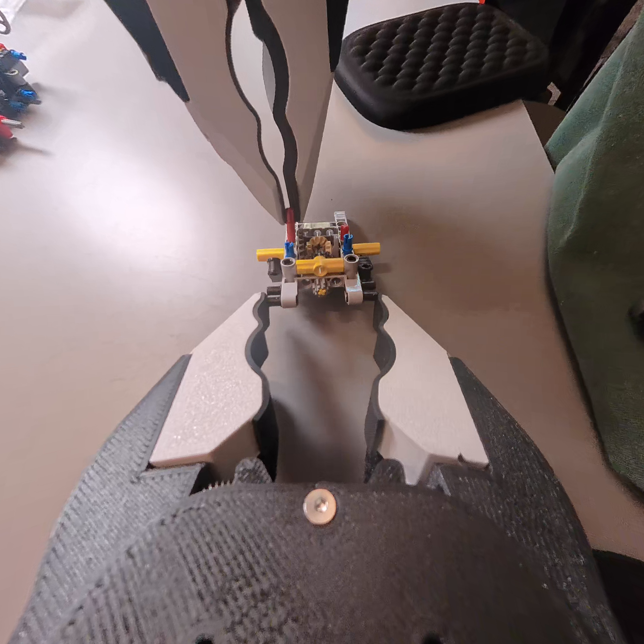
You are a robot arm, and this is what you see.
Pixel [467, 4] and pixel [625, 206]: distance, in centimetres? Round it. Leave out the unit.
28
Roughly how far is pixel [54, 160] from pixel [389, 79] in the actual scene, in centimetres? Round it. Leave out the unit.
27
Is it pixel [54, 160] or pixel [467, 4] that's closer to the camera?
pixel [54, 160]
how far away is pixel [200, 320] from pixel [25, 339]
Report lengths in centimetres. Round it. Leave out the unit.
10
